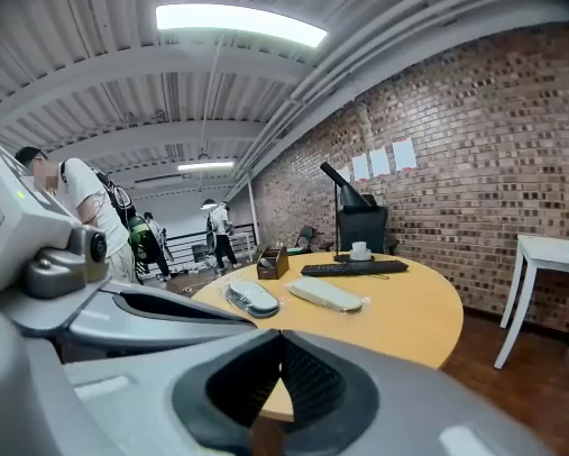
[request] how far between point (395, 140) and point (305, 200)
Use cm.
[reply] 178.5cm
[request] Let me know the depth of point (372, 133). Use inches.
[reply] 68.1in
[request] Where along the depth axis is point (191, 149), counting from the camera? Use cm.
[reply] 372.3cm
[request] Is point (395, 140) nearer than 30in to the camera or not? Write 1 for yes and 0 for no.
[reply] 0
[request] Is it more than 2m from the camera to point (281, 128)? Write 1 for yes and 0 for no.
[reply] 1
